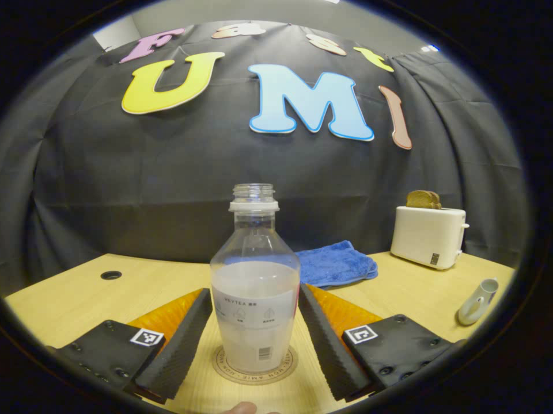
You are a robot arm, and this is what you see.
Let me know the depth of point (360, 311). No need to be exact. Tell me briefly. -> The range from the camera to point (360, 311) is 9 cm.
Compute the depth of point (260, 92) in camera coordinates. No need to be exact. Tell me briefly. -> The camera is separated from point (260, 92) by 44 cm.
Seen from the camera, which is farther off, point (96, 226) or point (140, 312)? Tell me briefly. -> Out of point (96, 226) and point (140, 312), the one further from the camera is point (96, 226).
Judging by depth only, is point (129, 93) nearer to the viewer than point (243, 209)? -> No.
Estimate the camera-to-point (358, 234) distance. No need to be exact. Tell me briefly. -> The estimated depth of point (358, 234) from the camera is 51 cm.
